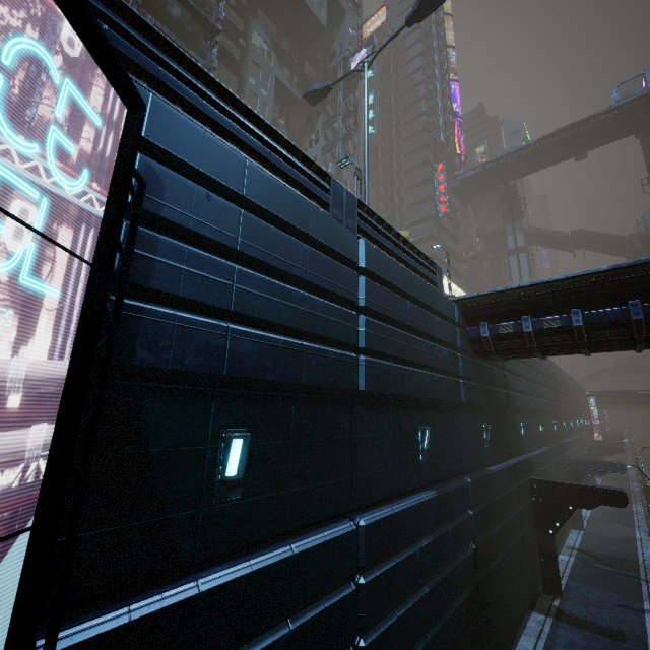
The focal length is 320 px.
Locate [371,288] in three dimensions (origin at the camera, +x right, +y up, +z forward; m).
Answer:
(1.08, 0.85, 7.62)

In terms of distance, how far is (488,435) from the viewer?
12.8m

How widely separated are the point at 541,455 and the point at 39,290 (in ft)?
79.4

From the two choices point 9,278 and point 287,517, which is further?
point 287,517

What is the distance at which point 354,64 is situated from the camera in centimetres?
3120

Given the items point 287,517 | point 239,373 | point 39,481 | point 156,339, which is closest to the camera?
point 39,481

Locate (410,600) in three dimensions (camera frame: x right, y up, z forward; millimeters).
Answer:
(1858, -5969, 7035)

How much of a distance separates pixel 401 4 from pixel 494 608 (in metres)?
82.0

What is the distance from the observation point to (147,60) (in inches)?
182

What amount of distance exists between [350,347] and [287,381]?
77.2 inches

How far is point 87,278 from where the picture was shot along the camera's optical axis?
303 cm

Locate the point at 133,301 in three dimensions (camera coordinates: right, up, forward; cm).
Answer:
(-220, 27, 373)

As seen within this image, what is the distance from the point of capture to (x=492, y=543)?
11094 mm

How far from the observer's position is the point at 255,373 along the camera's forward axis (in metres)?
4.80

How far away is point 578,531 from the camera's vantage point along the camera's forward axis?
23438 millimetres

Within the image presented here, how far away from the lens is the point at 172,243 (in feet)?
13.6

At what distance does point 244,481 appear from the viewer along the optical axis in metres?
4.64

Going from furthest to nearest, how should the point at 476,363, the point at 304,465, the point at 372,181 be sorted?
the point at 372,181 → the point at 476,363 → the point at 304,465

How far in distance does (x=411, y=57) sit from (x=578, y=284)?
6108 centimetres

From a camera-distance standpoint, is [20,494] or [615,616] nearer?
[20,494]

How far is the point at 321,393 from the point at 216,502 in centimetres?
251

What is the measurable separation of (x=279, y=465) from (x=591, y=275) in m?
10.6

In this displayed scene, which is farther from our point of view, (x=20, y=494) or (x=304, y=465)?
(x=304, y=465)
